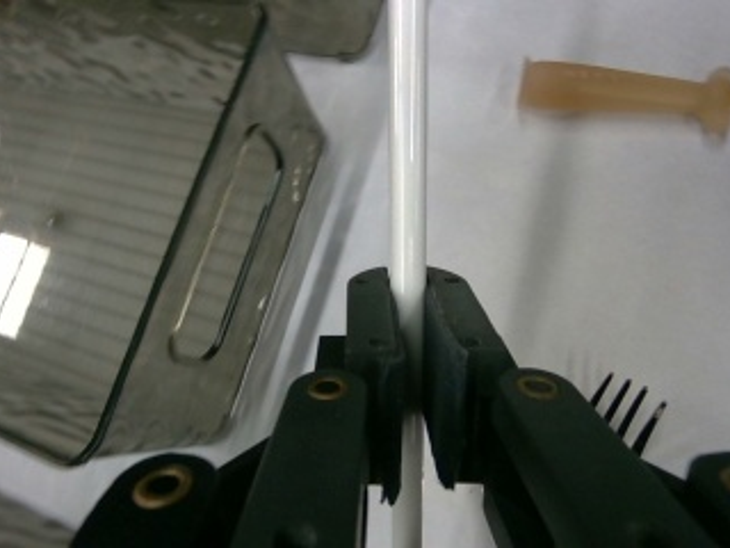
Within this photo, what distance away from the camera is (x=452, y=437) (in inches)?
2.88

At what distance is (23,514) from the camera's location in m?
0.212

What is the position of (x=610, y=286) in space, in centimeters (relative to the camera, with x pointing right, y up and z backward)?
(9.2, -0.5, -18.7)

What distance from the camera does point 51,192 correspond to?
0.259 m

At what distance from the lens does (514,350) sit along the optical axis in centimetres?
18.8

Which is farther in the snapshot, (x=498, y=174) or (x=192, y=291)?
(x=498, y=174)

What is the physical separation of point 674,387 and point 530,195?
0.088 m

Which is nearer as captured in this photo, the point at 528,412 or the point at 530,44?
the point at 528,412

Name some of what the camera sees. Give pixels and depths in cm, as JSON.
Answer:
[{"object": "rod", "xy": [407, 147], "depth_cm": 8.0}, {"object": "tray wall", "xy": [220, 250], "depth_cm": 16.8}]

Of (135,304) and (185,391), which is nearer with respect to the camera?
(185,391)

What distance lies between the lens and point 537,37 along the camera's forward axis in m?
0.222

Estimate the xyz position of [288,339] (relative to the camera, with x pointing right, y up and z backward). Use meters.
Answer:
(-0.032, -0.028, -0.210)

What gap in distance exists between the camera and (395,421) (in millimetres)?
74

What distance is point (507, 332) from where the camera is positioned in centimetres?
19.1

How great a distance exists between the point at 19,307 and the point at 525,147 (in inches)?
9.92

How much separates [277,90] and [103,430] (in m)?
0.123

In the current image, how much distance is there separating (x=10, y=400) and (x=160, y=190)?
114 mm

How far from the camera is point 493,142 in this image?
213mm
